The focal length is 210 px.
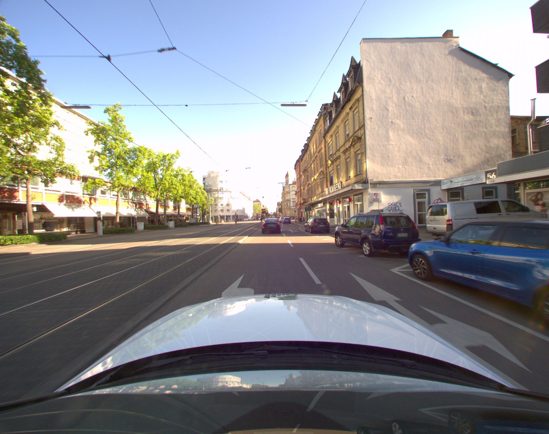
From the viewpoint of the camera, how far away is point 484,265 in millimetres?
3538

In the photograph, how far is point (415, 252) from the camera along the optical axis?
17.5 feet

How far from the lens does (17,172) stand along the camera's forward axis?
1764 cm

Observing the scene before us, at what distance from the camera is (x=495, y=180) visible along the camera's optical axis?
449 inches

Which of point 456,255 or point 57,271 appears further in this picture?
point 57,271

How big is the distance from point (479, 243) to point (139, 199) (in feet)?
155

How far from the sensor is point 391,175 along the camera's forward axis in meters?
16.8

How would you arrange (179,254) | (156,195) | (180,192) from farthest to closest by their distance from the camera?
(180,192) → (156,195) → (179,254)

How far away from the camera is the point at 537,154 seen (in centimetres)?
974

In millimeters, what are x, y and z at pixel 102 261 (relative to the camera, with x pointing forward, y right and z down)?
(7984, -6842, 1738)

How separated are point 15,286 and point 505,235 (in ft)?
34.5

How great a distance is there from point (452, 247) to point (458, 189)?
17.2m

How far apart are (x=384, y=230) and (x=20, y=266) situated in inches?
557

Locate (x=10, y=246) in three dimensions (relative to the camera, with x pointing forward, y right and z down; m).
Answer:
(15.93, -20.74, 2.33)

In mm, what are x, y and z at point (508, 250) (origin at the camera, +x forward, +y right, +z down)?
(3247, 3639, 547)

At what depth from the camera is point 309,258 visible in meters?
7.59

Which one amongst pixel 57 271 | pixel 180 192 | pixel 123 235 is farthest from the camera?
pixel 180 192

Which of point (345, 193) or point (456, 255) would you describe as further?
point (345, 193)

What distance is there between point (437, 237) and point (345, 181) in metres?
18.4

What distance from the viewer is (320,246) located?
10690 millimetres

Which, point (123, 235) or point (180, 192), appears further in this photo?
point (180, 192)

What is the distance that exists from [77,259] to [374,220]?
12.2 m

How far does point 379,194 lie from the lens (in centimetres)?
1661
